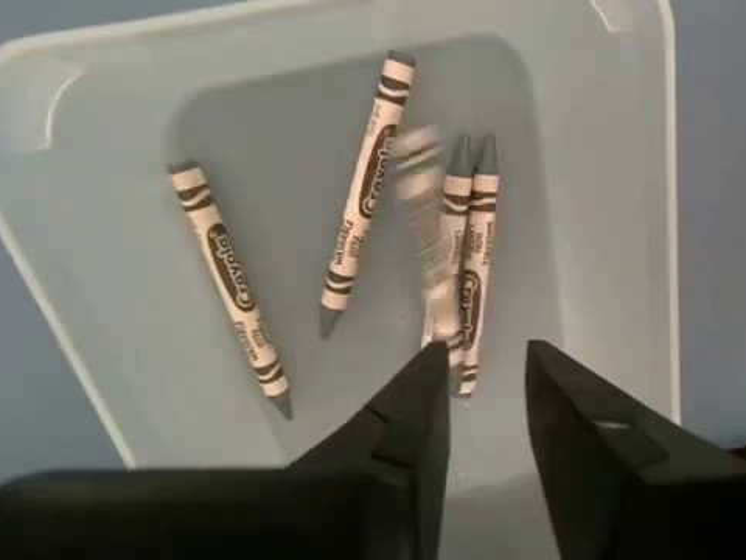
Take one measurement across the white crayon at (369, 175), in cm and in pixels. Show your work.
Actual size: about 9.1 cm
Opposite edges: (325, 336), (403, 54)
Size in pixels = sqrt((403 - 325)^2 + (336 - 54)^2) = 293 px
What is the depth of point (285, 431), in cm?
18.7
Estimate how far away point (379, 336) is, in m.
0.177
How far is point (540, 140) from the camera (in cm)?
16.2
